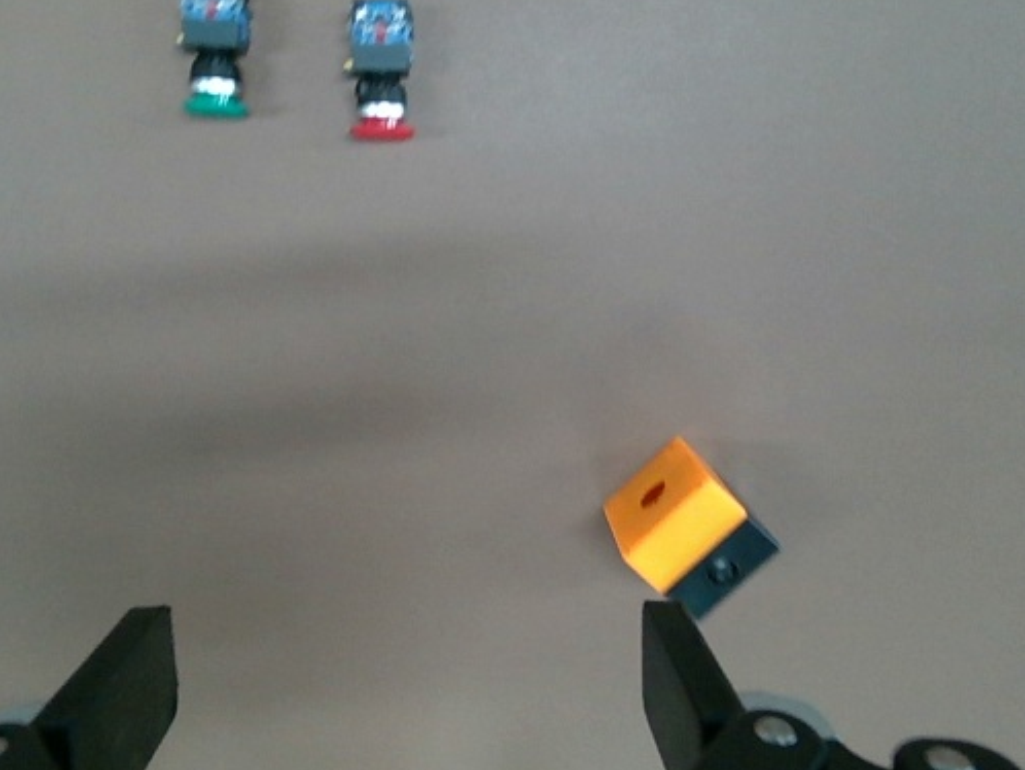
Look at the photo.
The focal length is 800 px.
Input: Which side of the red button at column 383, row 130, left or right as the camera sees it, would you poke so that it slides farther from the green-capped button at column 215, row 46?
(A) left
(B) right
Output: (A)
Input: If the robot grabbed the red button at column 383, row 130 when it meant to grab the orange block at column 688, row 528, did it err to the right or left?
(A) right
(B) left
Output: (B)
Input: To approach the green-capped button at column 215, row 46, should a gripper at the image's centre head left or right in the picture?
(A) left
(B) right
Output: (A)
